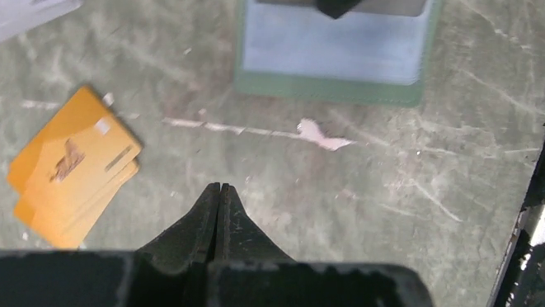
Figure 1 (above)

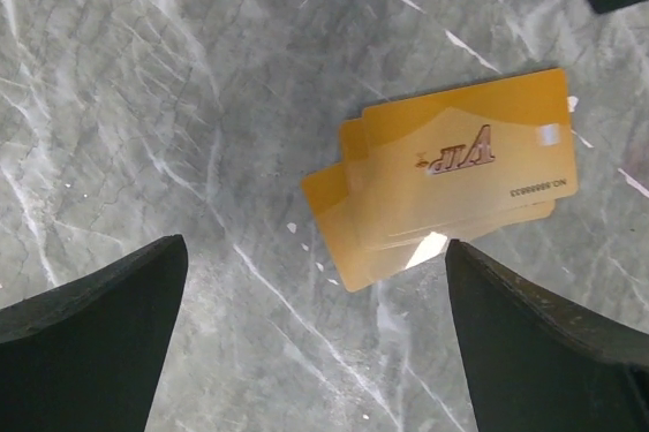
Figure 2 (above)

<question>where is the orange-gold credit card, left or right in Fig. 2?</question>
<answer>Right</answer>
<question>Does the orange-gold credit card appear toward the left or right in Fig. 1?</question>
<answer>Left</answer>
